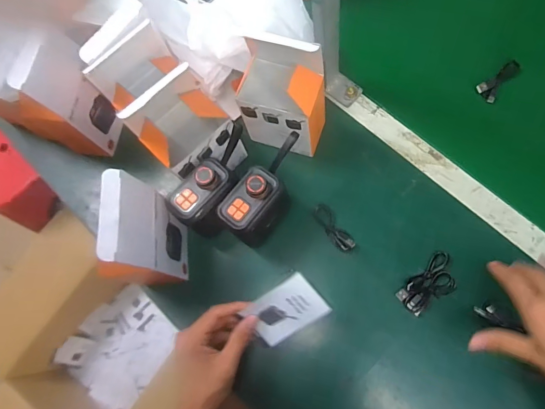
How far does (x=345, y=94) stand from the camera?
1.876 feet

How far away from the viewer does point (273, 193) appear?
451mm

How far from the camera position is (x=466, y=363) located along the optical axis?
0.432m

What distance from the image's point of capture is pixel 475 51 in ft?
2.534

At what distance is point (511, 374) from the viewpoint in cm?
41.8

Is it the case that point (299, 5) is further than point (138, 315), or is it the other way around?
point (138, 315)

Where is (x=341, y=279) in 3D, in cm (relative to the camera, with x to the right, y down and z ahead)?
(9.5, 10.2, 49.5)

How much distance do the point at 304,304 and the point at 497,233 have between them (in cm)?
27.6

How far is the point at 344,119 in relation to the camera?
562 millimetres

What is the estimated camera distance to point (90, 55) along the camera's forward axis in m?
0.436

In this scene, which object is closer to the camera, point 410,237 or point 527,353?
point 527,353

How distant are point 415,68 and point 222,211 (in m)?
0.645

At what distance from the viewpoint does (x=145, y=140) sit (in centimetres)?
46.0

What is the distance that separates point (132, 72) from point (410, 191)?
392 mm

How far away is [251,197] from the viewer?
0.446m

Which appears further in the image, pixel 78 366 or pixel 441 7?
pixel 78 366

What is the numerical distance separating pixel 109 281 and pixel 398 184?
90.8 cm

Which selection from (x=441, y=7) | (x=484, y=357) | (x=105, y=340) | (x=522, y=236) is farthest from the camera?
(x=105, y=340)

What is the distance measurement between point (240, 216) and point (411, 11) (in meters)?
0.639

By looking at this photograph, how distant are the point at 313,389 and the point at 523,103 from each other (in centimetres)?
75.9

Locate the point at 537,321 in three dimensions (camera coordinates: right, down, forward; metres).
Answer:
(0.255, 0.112, 0.335)

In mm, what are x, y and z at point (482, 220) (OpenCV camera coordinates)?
(286, 22, 487)

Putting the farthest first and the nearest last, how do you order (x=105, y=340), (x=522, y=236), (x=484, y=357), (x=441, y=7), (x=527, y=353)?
(x=105, y=340) → (x=441, y=7) → (x=522, y=236) → (x=484, y=357) → (x=527, y=353)
